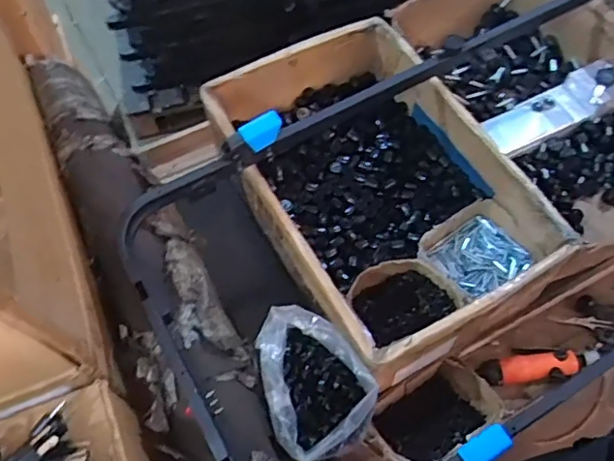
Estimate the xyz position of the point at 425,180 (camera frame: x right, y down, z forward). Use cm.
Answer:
(19.9, -8.3, 96.5)

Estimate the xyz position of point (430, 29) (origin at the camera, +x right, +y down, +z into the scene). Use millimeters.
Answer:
(239, -389, 1116)

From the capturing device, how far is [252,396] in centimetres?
71.9

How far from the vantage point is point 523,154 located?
3.144 feet

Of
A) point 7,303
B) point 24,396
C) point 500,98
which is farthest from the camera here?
point 500,98

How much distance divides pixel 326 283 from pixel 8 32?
0.616 meters

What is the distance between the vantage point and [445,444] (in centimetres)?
80.0

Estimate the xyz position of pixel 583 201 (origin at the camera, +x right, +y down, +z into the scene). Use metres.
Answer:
(0.469, -0.048, 0.967)

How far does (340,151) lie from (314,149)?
0.049 metres

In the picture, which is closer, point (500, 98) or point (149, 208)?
point (149, 208)

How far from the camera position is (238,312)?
123.4 cm

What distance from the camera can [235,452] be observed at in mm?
625

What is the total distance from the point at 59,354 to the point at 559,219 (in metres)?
0.644

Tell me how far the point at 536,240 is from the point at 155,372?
56.5 centimetres

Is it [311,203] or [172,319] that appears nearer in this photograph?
[172,319]

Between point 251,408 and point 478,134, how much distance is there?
51.5 centimetres

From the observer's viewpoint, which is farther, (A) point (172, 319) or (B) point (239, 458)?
(A) point (172, 319)

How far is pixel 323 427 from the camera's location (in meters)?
0.719

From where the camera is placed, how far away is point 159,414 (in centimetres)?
66.2

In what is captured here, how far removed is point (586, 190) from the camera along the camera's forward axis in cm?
97.3

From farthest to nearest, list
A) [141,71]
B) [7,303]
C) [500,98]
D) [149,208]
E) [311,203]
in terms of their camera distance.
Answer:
[141,71] → [500,98] → [311,203] → [149,208] → [7,303]

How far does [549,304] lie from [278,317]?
0.471 metres

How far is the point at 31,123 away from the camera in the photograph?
0.829 metres
